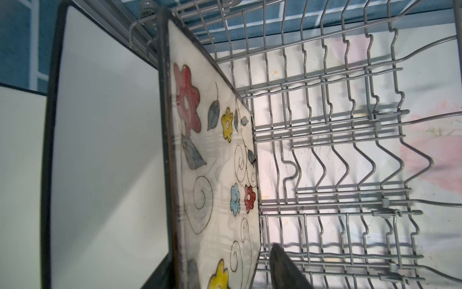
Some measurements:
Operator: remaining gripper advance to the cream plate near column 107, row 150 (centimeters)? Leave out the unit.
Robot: 5.1
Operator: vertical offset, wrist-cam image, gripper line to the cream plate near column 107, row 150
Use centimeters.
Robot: 3.5 up
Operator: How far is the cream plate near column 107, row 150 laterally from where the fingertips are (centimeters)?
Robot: 9.2 to the left
